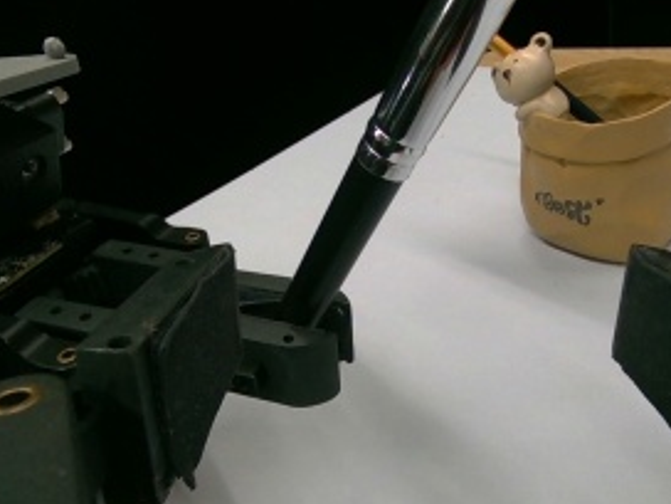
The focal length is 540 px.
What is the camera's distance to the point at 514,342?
23.6 cm

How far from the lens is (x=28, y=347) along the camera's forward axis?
0.145m

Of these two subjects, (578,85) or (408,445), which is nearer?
(408,445)

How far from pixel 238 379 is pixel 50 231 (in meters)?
0.083

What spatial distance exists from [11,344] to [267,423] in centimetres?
13.3

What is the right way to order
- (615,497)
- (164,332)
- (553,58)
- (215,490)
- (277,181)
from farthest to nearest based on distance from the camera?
1. (553,58)
2. (277,181)
3. (215,490)
4. (615,497)
5. (164,332)

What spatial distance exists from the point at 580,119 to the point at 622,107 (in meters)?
0.027

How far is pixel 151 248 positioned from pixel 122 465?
121 mm

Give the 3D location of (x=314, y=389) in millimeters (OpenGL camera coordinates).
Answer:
(-5, -36, -143)

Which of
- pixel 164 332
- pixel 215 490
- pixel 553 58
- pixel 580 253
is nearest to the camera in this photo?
pixel 164 332

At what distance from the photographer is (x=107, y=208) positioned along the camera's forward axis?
7.99 inches

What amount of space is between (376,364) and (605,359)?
4.04 inches

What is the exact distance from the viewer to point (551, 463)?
18.4 centimetres

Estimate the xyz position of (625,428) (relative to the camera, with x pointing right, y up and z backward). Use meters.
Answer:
(0.104, -0.063, -0.183)

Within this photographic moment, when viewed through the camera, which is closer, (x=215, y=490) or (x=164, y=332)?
(x=164, y=332)

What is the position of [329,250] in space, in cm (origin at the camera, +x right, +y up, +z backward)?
(-0.1, 0.0, -12.7)

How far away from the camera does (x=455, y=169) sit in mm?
389

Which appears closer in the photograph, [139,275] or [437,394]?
[139,275]

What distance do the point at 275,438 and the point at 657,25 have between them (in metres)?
1.454

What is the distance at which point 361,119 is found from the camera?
1.768 feet

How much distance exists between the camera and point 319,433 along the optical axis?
23.6 centimetres

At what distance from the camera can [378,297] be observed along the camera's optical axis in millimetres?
299

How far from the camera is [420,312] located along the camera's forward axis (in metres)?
0.276
